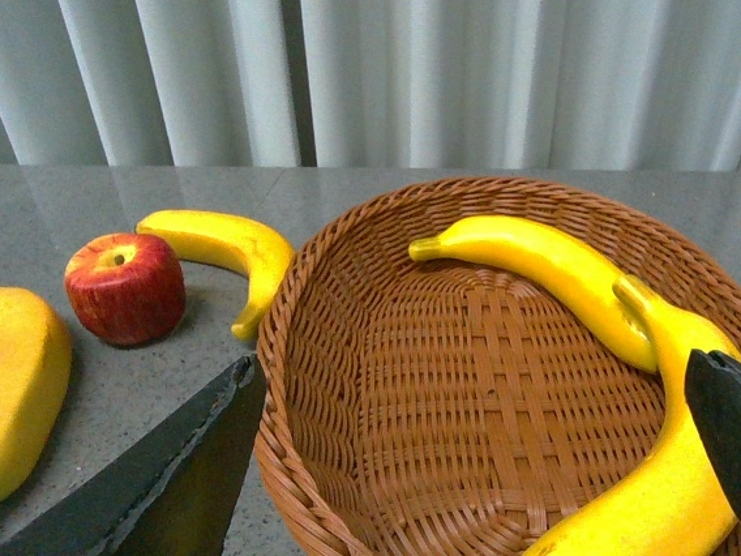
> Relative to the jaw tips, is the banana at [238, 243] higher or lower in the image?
The banana at [238, 243] is higher in the image.
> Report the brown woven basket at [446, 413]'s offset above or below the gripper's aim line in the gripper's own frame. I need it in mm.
Go 147 mm down.
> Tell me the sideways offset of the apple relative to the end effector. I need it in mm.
That's 188 mm left.
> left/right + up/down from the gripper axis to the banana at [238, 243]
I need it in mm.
The gripper should go 144 mm left and 122 mm down.
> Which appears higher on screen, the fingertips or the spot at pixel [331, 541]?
In the photo, the fingertips appear higher than the spot at pixel [331, 541].
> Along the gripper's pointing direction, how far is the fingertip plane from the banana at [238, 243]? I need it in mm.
265 mm ahead.
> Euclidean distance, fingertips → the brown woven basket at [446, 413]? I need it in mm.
Estimated at 191 mm.
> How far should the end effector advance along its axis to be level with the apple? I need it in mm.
About 189 mm along the axis.
